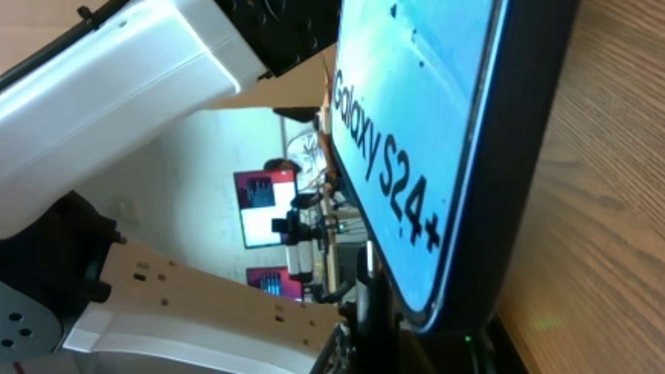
Figure out whether pixel (238, 237) or pixel (124, 138) is nearer the camera.
A. pixel (238, 237) B. pixel (124, 138)
B.

Need depth of pixel (78, 46) from the camera.
A. 78 cm B. 43 cm C. 24 cm D. 139 cm
C.

Tell me which of pixel (109, 106) and pixel (404, 235) is more distant from the lens.
A. pixel (404, 235) B. pixel (109, 106)
B.

how much deeper in the frame is pixel (290, 148) than pixel (58, 328)
A. 165 cm B. 245 cm C. 112 cm D. 362 cm
D.

What is the direct line distance between pixel (109, 106) and pixel (124, 138)?
2 cm

If you stretched a string from pixel (404, 235) straight to pixel (78, 46), how long would it be?
A. 23 cm B. 6 cm C. 12 cm D. 3 cm
A.

